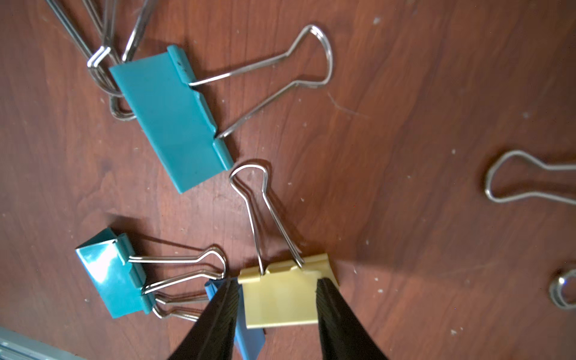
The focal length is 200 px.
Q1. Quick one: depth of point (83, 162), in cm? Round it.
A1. Around 11 cm

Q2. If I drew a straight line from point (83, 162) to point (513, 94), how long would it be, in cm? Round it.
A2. Around 20 cm

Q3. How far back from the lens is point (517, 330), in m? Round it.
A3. Around 0.10 m

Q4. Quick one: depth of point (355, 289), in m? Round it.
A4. Around 0.11 m

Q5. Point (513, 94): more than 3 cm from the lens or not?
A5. Yep

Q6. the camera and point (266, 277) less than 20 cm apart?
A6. Yep

